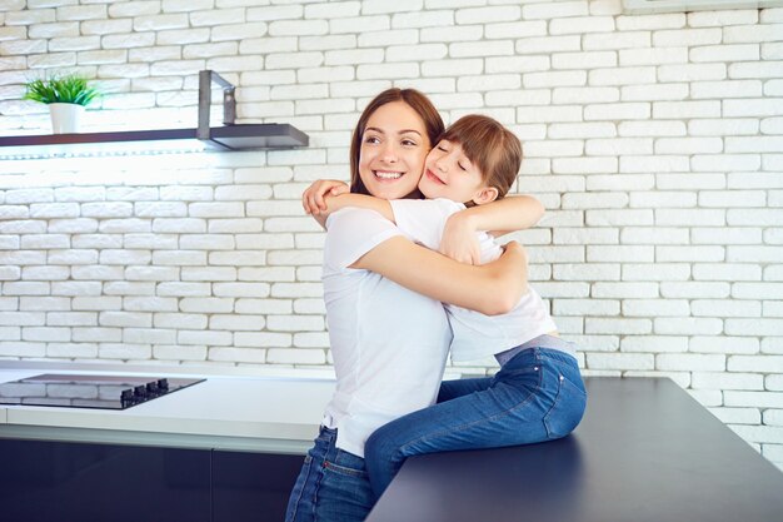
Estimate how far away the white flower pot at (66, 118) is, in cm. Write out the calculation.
Edge pixels: (48, 109), (84, 109)
True size ≈ 14.2 cm
Size in pixels = 84 - 48 = 36 px
Focal length ≈ 630 px
Depth = focal length * true size / size in pixels = 630 * 14.2 / 36 = 248.5 cm
